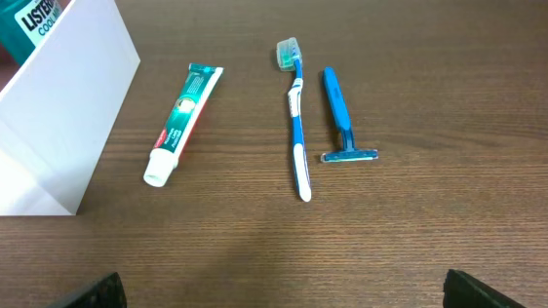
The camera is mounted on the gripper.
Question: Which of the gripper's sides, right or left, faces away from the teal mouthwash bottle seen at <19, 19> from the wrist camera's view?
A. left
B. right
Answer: B

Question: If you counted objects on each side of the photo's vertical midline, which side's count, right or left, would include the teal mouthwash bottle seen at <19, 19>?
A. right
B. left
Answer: B

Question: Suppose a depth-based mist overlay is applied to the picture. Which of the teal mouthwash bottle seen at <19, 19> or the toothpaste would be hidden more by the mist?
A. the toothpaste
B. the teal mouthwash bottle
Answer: A

